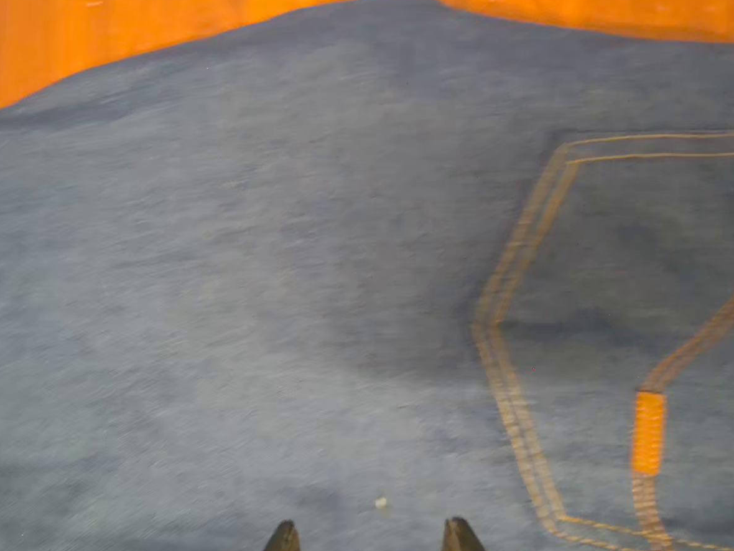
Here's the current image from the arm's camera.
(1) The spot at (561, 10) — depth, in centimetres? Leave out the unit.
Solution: 18.5
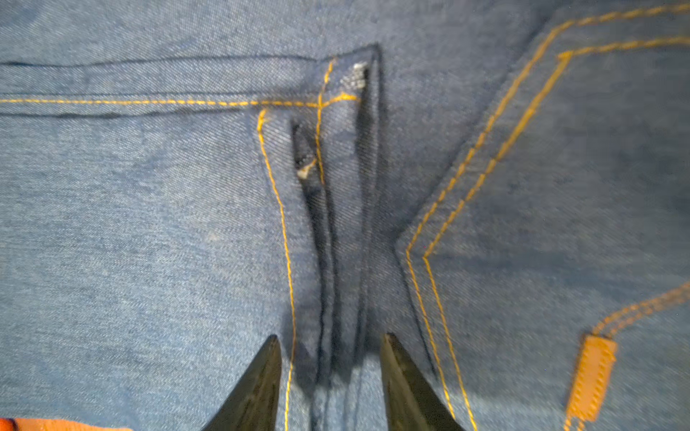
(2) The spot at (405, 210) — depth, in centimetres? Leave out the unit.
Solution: 9.5
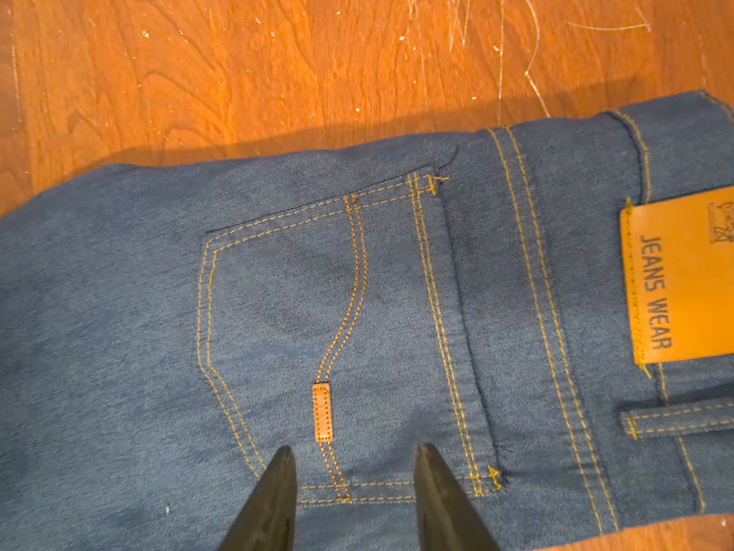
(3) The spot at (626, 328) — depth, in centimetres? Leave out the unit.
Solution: 16.8
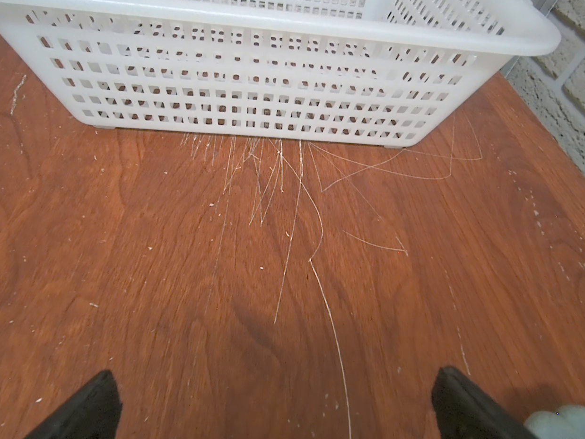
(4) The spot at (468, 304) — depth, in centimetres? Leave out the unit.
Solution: 20.2
